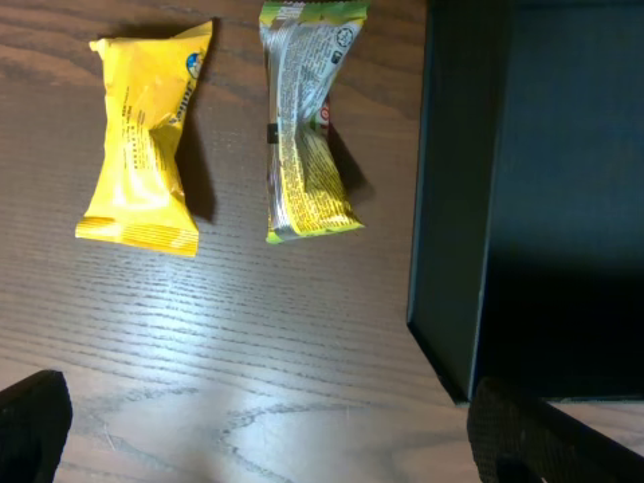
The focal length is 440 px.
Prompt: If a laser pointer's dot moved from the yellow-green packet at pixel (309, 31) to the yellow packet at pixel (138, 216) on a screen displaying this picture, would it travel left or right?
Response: Left

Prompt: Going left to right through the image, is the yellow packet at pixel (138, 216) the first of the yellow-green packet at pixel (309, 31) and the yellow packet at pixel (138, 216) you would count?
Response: Yes

